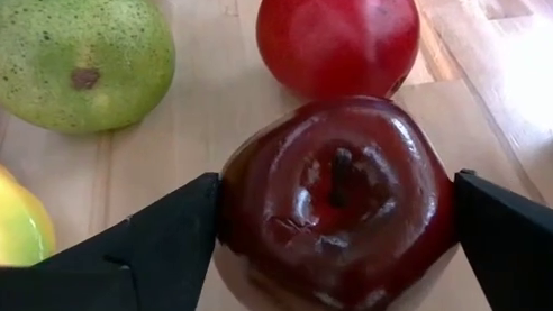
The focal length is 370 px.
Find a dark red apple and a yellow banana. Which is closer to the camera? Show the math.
Dark red apple: pixel (336, 194), depth ≈ 9.5 cm
Yellow banana: pixel (3, 237), depth ≈ 13.9 cm
Comparison: 9.5 < 13.9
Closer: dark red apple
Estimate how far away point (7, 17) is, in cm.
14.1
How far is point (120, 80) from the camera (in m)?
0.162
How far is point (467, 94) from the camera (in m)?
0.222
